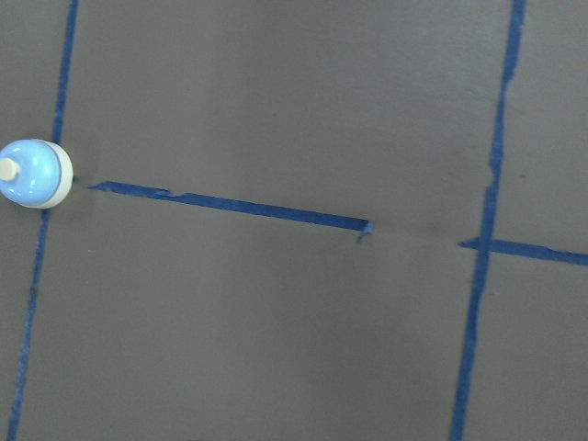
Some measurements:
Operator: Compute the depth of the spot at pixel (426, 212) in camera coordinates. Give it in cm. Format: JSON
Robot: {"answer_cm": 34.6}
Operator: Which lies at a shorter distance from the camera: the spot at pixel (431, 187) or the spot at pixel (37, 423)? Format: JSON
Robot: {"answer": "spot at pixel (431, 187)"}
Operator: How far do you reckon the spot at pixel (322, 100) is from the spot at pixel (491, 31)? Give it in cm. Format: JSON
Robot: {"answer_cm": 14.5}
